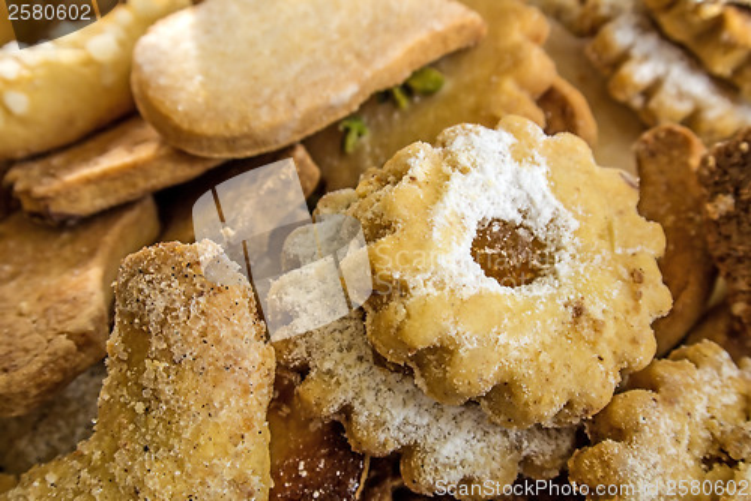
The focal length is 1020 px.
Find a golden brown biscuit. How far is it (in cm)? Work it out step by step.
Position in the image: (509, 270)
Edge pixels: (386, 165), (627, 372)
Size in the image = √((627 - 386)² + (372 - 165)²) = 318 px
Actual size ≈ 4.8 cm
Distance from the camera = focal length × actual size / size in the image = 1020 × 4.8 / 318 = 15.4 cm
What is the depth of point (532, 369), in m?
0.148
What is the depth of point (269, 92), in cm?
17.2
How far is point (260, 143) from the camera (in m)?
0.171
